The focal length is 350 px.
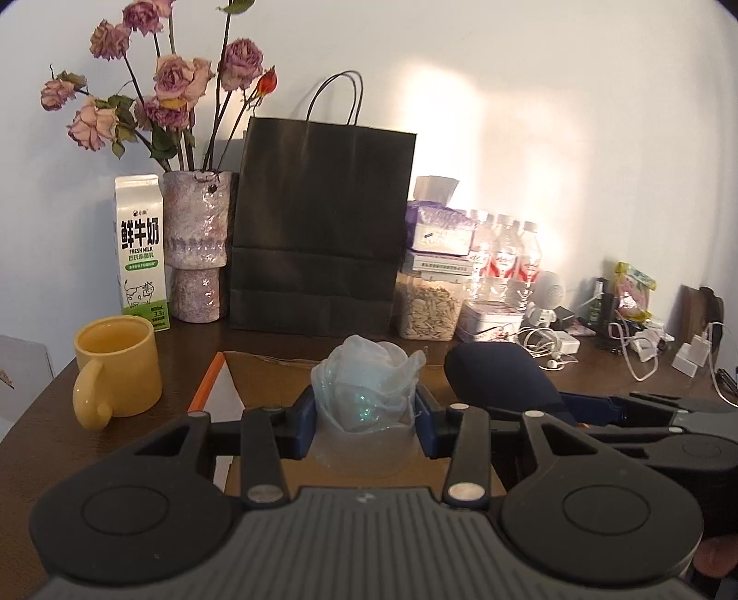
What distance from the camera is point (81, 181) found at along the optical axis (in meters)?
0.475

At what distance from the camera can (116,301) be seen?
22.30 inches

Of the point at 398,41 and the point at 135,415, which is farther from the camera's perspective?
the point at 398,41

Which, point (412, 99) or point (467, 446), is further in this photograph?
point (412, 99)

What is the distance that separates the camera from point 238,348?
1.507ft

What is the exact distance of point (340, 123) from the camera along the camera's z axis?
0.528 metres

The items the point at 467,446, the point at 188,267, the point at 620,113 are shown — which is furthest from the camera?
the point at 620,113

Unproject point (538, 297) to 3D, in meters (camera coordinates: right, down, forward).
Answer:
(0.362, -0.022, 0.658)

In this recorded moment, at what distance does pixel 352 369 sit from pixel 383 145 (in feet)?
1.365

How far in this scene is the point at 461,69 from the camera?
0.518 m

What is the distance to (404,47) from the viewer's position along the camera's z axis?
0.491 meters

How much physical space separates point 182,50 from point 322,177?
0.388m

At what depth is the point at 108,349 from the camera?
11.98 inches

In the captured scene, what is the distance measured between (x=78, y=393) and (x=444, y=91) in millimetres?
690

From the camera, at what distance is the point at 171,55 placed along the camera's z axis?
0.281m

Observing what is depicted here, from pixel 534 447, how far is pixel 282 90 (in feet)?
1.998

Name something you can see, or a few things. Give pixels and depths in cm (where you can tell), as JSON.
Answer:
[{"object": "black paper bag", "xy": [318, 226], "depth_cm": 48.9}, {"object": "brown table", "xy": [599, 383], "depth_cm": 47.7}, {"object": "seed jar", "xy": [428, 304], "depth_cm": 54.4}, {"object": "milk carton", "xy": [140, 251], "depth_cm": 40.2}, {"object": "crumpled clear plastic bag", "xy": [366, 387]}, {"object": "open cardboard box", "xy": [258, 369], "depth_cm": 31.7}]

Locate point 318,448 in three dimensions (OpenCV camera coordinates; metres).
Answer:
(-0.019, 0.056, 0.128)
